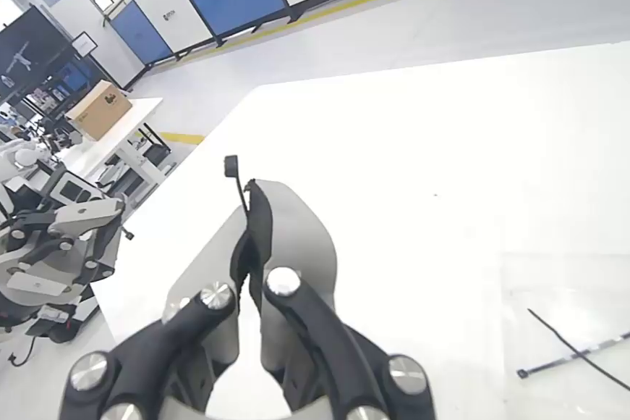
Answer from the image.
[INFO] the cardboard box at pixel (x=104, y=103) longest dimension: 0.27 metres
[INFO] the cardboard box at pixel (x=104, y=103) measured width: 0.18 metres
